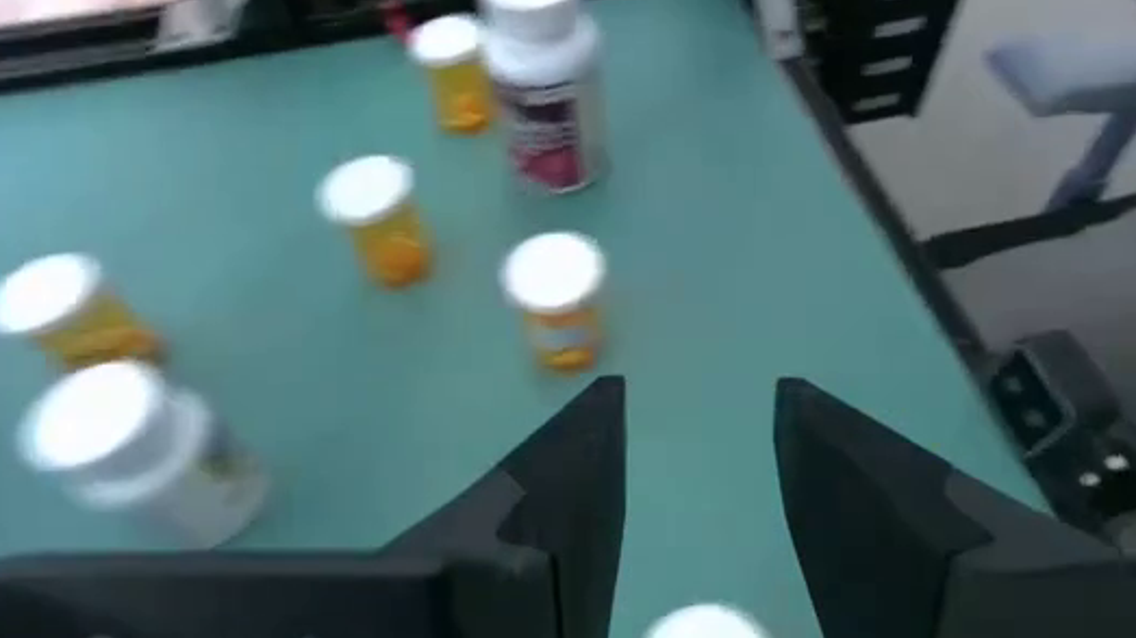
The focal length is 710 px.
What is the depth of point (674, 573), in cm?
30.0
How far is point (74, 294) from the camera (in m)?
0.318
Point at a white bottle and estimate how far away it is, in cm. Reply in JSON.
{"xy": [541, 31], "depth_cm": 35.3}
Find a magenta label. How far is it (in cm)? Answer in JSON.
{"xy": [541, 107], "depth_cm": 38.0}
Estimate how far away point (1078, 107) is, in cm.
68.5
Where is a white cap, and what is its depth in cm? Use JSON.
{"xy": [363, 189], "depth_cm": 36.3}
